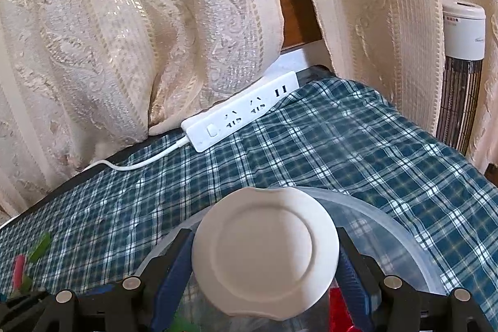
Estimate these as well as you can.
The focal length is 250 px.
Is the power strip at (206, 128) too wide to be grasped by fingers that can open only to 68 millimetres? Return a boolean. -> false
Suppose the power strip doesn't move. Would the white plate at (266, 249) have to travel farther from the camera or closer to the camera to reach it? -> farther
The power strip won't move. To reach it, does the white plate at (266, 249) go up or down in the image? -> up
